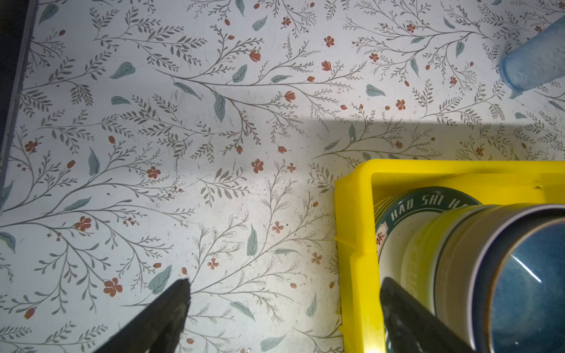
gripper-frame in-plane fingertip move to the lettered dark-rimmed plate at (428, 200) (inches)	7.0 right and 1.7 down
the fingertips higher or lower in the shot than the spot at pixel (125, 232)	lower
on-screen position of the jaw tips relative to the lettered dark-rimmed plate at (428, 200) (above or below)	below
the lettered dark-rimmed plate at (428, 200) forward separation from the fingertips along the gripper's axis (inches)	5.5
